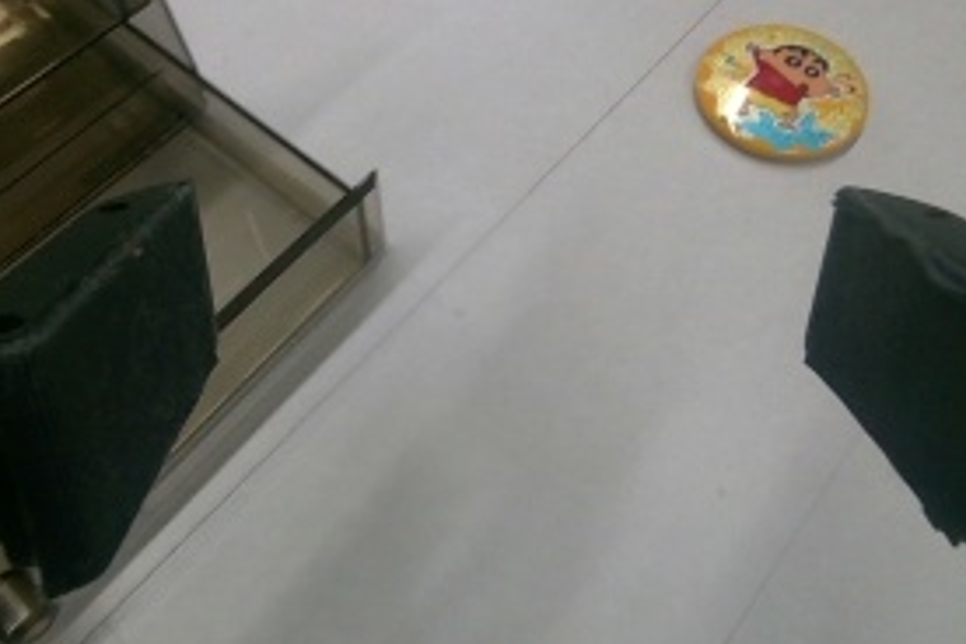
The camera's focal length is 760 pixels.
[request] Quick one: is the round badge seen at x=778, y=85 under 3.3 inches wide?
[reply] yes
